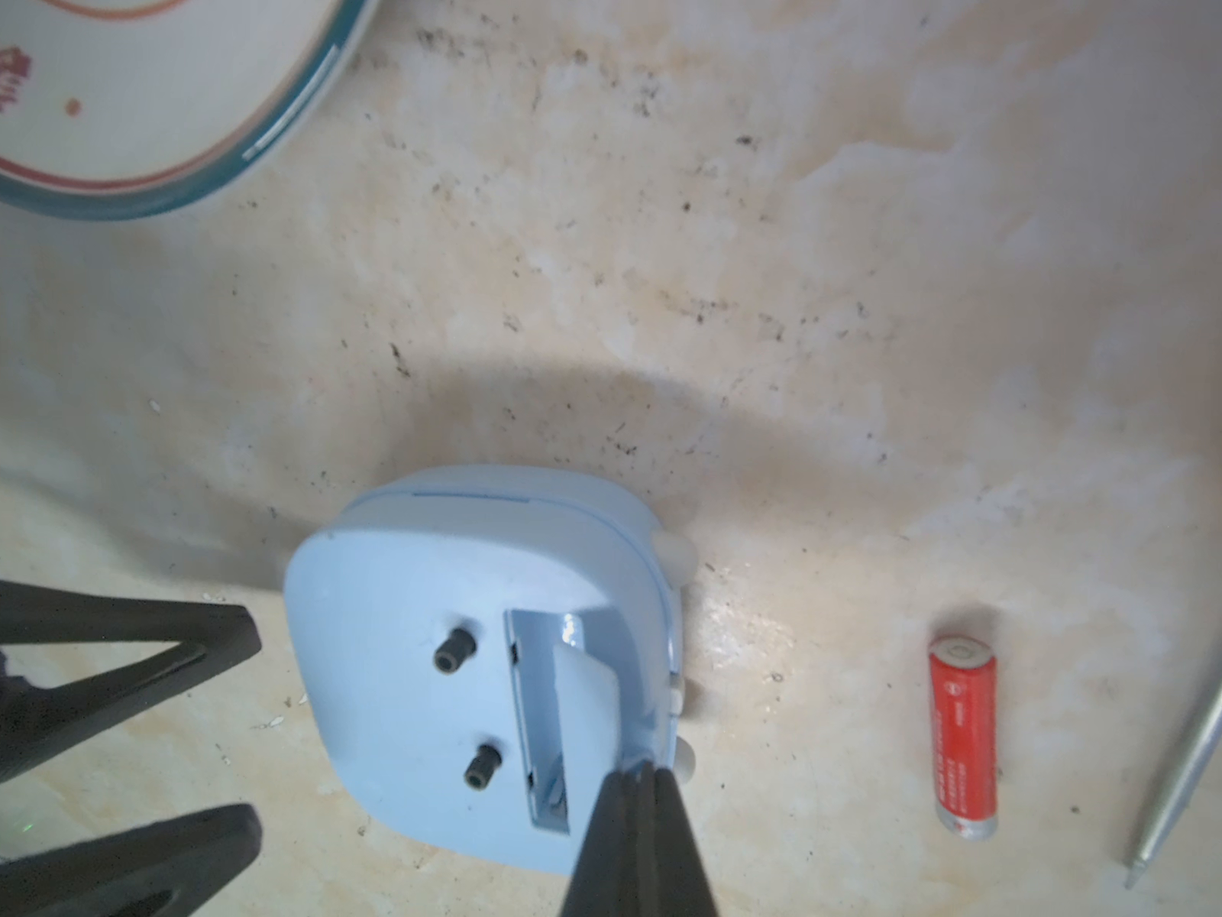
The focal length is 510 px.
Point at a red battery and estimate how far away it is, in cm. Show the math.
Location: (961, 660)
Opposite edges: (962, 636), (965, 837)
Size in pixels = √((965 − 962)² + (837 − 636)²) = 201 px
Real size ≈ 5.0 cm
Distance = focal length × real size ÷ size in pixels = 510 × 5.0 ÷ 201 = 12.7 cm
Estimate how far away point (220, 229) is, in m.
0.135
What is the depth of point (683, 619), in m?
0.142
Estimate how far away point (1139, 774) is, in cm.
12.7
